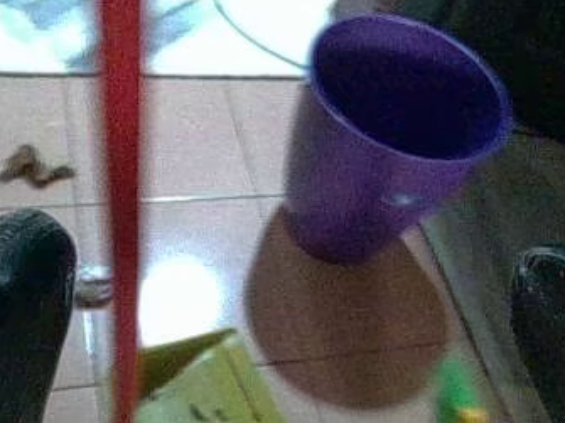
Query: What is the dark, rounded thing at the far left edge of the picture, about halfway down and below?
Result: A black gripper finger
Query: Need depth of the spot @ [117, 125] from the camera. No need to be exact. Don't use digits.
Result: Three hundred two millimetres.
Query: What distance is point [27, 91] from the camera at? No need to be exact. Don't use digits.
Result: One thousand eighty-seven millimetres.
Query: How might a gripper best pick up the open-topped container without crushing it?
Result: Gently pinch its rim
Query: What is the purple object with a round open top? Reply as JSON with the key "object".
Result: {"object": "cup"}
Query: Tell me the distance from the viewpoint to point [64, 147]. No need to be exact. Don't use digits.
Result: One thousand forty-four millimetres.
